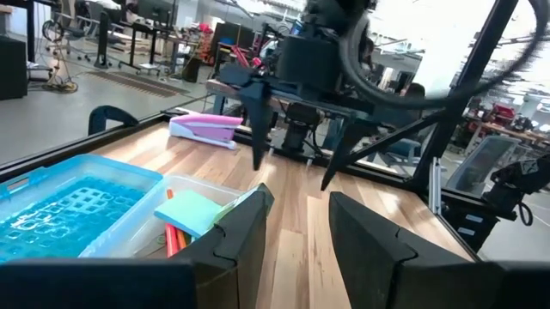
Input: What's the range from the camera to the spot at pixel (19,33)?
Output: 135.0 in
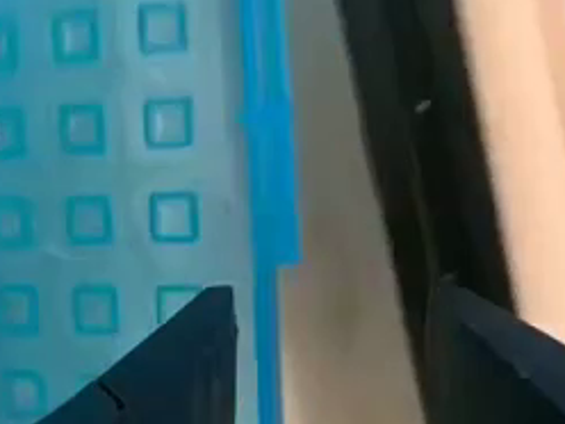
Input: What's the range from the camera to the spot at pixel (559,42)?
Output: 5.3 in
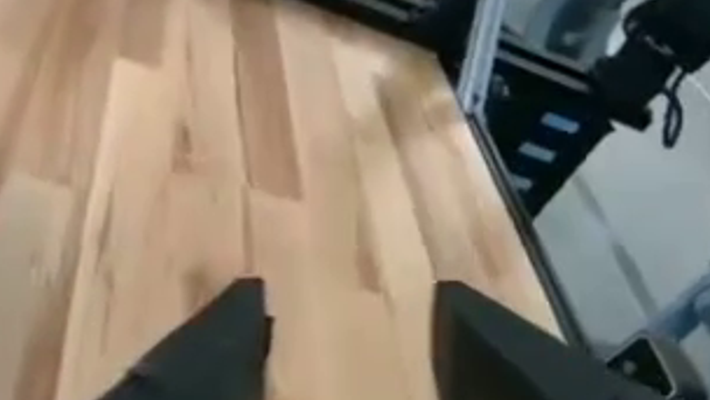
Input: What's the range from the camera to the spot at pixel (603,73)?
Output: 33.1 in
